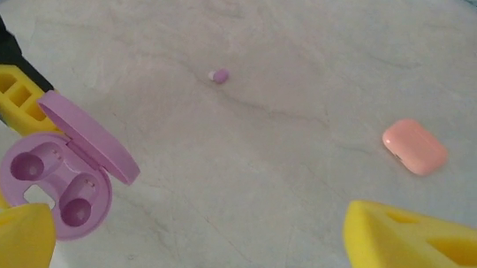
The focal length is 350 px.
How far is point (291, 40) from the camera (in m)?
0.490
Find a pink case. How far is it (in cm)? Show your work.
Position in the image: (407, 141)
Edge pixels: (400, 161), (429, 132)
Span in the image = sqrt((429 - 400)^2 + (161 - 132)^2) = 41 px
Real span ≈ 4.5 cm
Distance = focal length * real span / span in the image = 350 * 4.5 / 41 = 38.4 cm
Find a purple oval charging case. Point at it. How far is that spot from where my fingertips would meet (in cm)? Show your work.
Where the fingertips would meet: pixel (198, 220), depth ≈ 9.3 cm
Purple oval charging case: pixel (68, 164), depth ≈ 17.4 cm
Forward = object depth - fingertip depth = 17.4 - 9.3 = 8.1 cm
Right of the fingertips ≈ -6.4 cm
Down from the fingertips ≈ 0.2 cm
Total distance = sqrt(forward^2 + right^2 + down^2) = sqrt(8.1^2 + (-6.4)^2 + 0.2^2) = 10.3 cm
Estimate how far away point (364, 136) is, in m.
0.406
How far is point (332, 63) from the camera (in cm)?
46.2
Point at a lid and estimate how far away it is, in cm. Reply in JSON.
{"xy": [86, 133], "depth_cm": 15.0}
